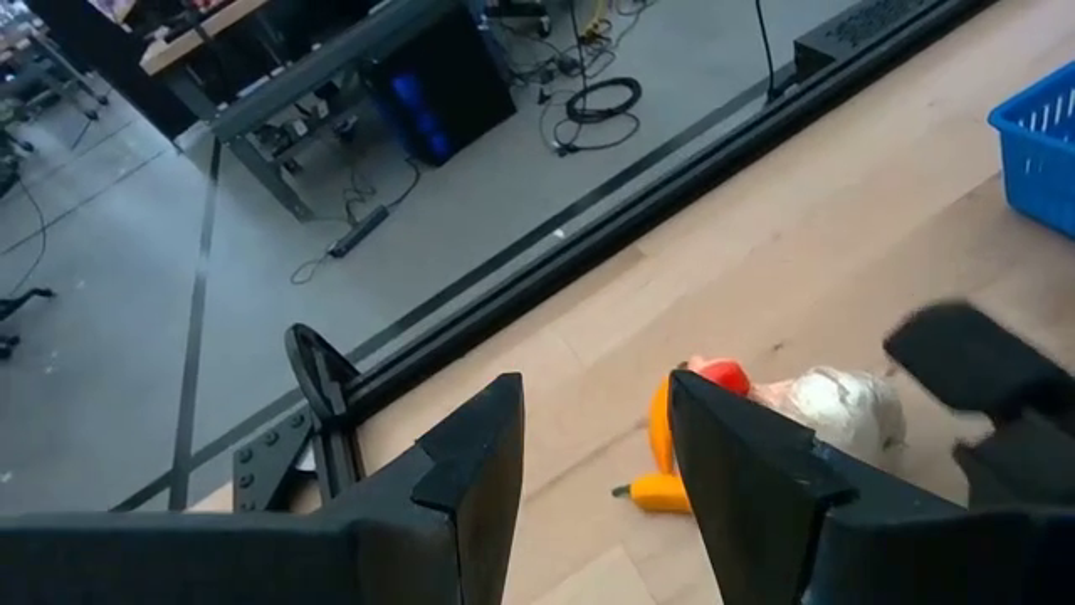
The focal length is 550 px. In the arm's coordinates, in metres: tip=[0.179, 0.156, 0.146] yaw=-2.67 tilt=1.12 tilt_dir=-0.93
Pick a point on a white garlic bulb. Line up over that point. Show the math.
White garlic bulb: pixel (833, 405)
Where the gripper would land: below the image
Error right in the image ≈ 0.068 m
Error up in the image ≈ 0.053 m
Image right, in the arm's axes = (cos(yaw), sin(yaw)) = (cos(-2.67), sin(-2.67)) = (-0.891, -0.454)
Image up, in the arm's axes = (-sin(yaw), cos(yaw)) = (0.454, -0.891)
Move = error right · image right + error up · image up = 0.068 · (-0.891, -0.454) + 0.053 · (0.454, -0.891) = (-0.037, -0.078) m
Goal = tip + move = (0.179, 0.156) + (-0.037, -0.078) = (0.142, 0.078) m
Length of the move = √((-0.037)² + (-0.078)²) = 0.086 m
Lined up before moving (within 0.02 m)? 0.086 ≥ 0.02, so no
